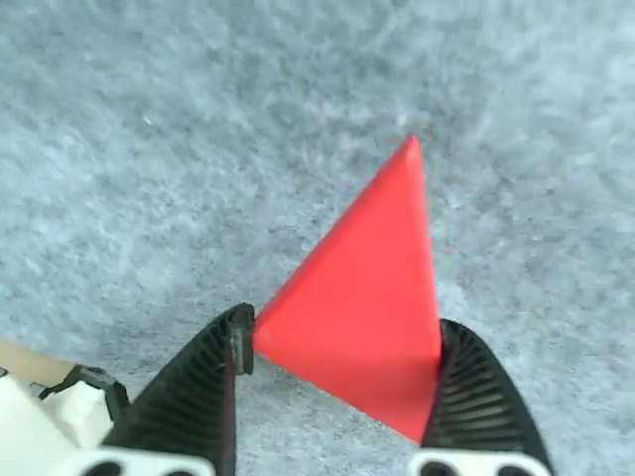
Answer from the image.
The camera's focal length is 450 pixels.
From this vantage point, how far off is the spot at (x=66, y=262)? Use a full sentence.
From the look of it, the spot at (x=66, y=262) is 147 mm from the camera.
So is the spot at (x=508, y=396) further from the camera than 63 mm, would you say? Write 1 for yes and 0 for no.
1
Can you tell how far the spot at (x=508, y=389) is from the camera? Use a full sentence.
From the lens, the spot at (x=508, y=389) is about 92 mm away.
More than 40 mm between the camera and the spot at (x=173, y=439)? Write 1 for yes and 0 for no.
1
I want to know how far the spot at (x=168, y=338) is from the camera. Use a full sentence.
From the lens, the spot at (x=168, y=338) is about 158 mm away.
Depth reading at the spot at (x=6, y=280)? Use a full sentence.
Seen from the camera, the spot at (x=6, y=280) lies at a depth of 150 mm.
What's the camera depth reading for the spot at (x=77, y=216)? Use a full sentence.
The depth of the spot at (x=77, y=216) is 140 mm.
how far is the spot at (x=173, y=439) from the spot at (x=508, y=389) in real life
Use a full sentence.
As the crow flies, the spot at (x=508, y=389) to the spot at (x=173, y=439) is 65 mm.
